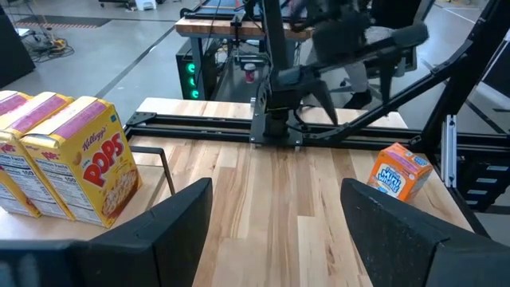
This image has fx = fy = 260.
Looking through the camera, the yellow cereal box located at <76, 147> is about 22.9 centimetres away.
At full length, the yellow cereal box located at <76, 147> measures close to 12.5 centimetres.
